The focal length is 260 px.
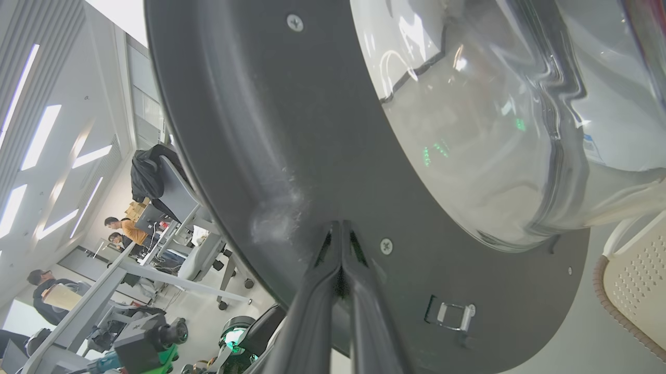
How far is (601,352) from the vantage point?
1.354 feet

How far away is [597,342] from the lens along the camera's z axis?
42.5cm
